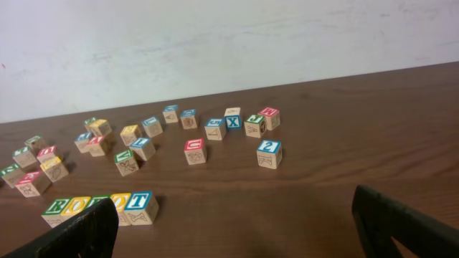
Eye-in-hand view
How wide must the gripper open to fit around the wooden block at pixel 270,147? 0.035m.
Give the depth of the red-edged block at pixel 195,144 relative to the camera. 0.385m.
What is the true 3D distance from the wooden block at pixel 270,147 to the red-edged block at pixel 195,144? 0.123m.
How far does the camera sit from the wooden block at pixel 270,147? 0.343m.
